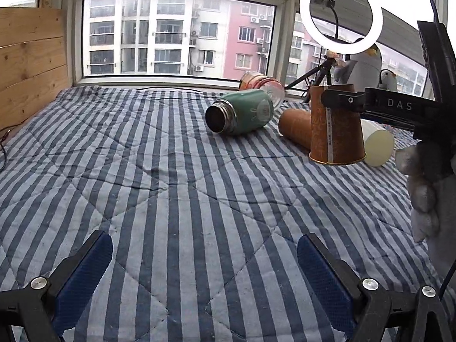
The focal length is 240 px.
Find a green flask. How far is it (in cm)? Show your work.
Location: (243, 111)
Endpoints: (235, 92), (243, 133)
Apparent size = √((243 - 235)² + (133 - 92)²) = 42 px
True size ≈ 7.2 cm
Distance from the camera = focal length · true size / apparent size = 240 · 7.2 / 42 = 41.1 cm
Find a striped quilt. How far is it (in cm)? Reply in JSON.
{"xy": [204, 302], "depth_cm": 15.4}
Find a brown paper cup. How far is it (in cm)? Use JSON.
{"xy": [336, 129], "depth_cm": 21.9}
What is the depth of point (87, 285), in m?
0.08
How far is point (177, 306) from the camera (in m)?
0.15
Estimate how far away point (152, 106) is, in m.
0.51
